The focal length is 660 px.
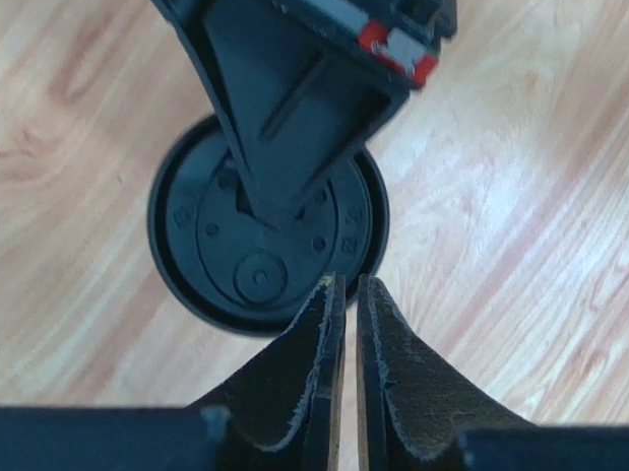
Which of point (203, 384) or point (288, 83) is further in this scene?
point (203, 384)

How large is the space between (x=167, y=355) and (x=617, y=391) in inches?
9.23

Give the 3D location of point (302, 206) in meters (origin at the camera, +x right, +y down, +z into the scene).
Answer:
(-0.004, -0.010, 0.221)

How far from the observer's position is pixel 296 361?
96 millimetres

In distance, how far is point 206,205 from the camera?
233 mm

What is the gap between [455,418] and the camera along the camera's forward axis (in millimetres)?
75

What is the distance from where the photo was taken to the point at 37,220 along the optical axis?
33.6 cm

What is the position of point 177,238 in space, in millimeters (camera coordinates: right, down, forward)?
(-47, 1, 233)

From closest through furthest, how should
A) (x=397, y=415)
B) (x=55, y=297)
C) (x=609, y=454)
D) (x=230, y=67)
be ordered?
(x=609, y=454), (x=397, y=415), (x=230, y=67), (x=55, y=297)

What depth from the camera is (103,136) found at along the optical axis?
0.337 m

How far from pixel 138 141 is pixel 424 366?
0.273m

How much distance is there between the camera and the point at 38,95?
0.336m

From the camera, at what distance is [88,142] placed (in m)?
0.336

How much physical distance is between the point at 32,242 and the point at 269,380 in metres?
0.282

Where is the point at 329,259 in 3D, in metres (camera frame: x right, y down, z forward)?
(0.006, 0.008, 0.239)

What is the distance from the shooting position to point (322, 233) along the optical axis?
237 millimetres

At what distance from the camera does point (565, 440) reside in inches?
1.27

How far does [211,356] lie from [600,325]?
7.97 inches

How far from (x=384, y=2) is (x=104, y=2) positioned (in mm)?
235

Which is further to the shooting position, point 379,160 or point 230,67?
point 379,160

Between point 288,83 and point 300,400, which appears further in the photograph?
point 288,83

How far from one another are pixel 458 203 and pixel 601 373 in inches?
4.62

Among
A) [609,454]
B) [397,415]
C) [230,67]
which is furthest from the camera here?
[230,67]
